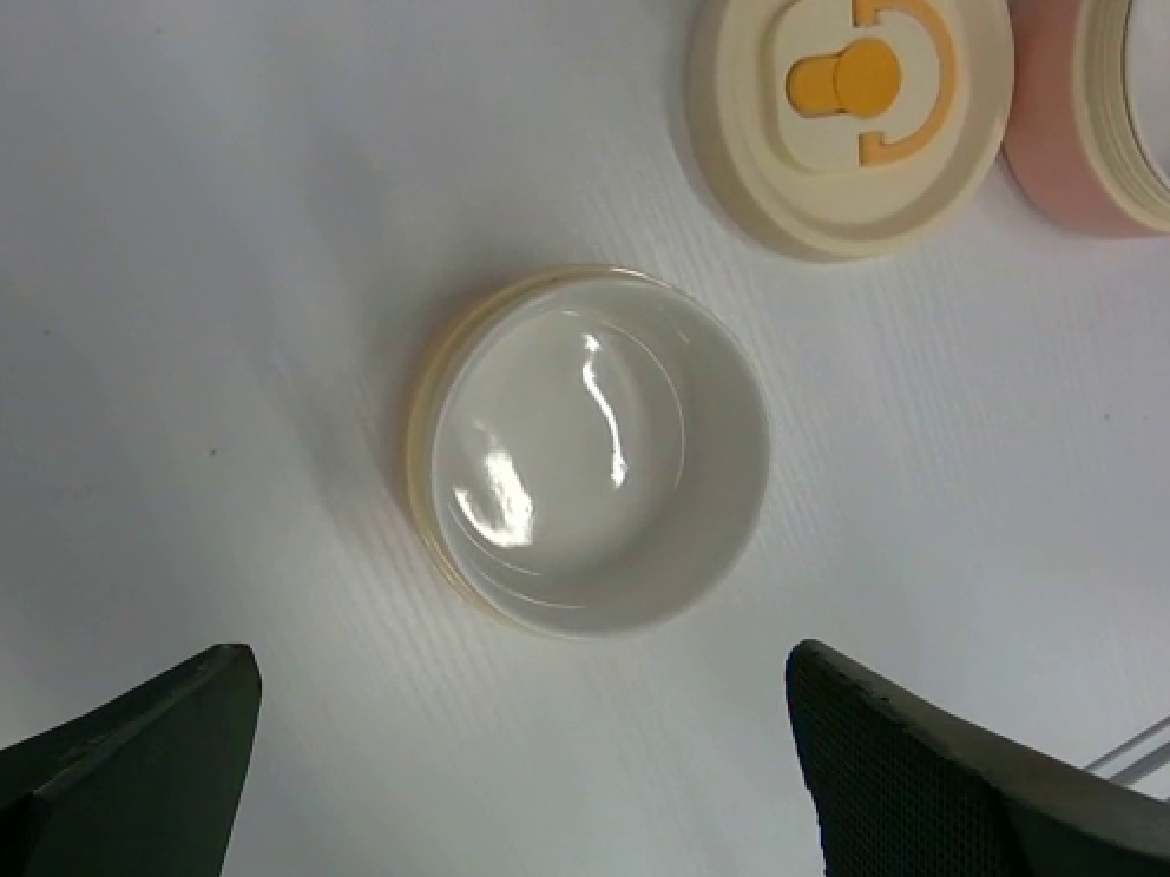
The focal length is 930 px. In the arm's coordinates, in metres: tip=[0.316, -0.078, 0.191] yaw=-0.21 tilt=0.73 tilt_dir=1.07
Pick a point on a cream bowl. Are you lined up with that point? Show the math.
Cream bowl: at (586, 430)
Spot straight below the gripper: (394, 517)
Offset right in the picture ≈ 0.065 m
Offset up in the picture ≈ 0.029 m
Picture right, in the arm's axes = (cos(yaw), sin(yaw)) = (cos(-0.21), sin(-0.21)) = (0.978, -0.208)
Picture up, in the arm's axes = (-sin(yaw), cos(yaw)) = (0.208, 0.978)
Move = offset right * picture right + offset up * picture up = 0.065 * (0.978, -0.208) + 0.029 * (0.208, 0.978) = (0.070, 0.015) m
New position = tip + move = (0.316, -0.078) + (0.070, 0.015) = (0.386, -0.063) m
Length of the move = sqrt(0.070^2 + 0.015^2) = 0.072 m
Lined up (within 0.02 m)? 0.072 >= 0.02, so no
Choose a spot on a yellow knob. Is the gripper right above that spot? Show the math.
Yellow knob: at (855, 81)
Spot straight below the gripper: (394, 517)
Offset right in the picture ≈ 0.155 m
Offset up in the picture ≈ 0.144 m
Picture right, in the arm's axes = (cos(yaw), sin(yaw)) = (cos(-0.21), sin(-0.21)) = (0.978, -0.208)
Picture up, in the arm's axes = (-sin(yaw), cos(yaw)) = (0.208, 0.978)
Move = offset right * picture right + offset up * picture up = 0.155 * (0.978, -0.208) + 0.144 * (0.208, 0.978) = (0.182, 0.109) m
New position = tip + move = (0.316, -0.078) + (0.182, 0.109) = (0.498, 0.031) m
Length of the move = sqrt(0.182^2 + 0.109^2) = 0.212 m
Lined up (within 0.02 m)? 0.212 >= 0.02, so no
